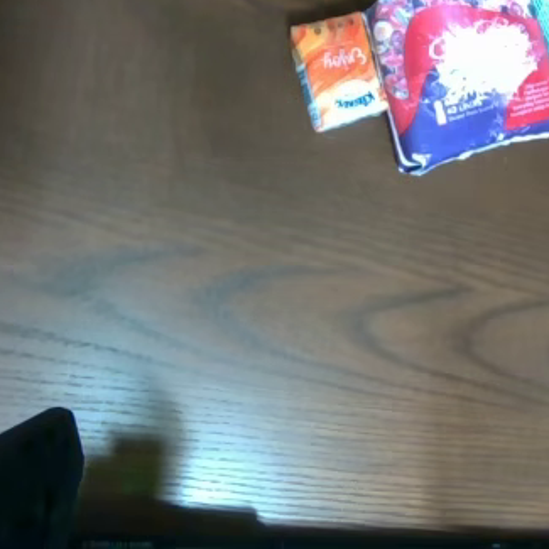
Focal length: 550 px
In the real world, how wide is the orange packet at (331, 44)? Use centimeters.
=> 5.4
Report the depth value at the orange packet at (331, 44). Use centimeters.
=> 38.5
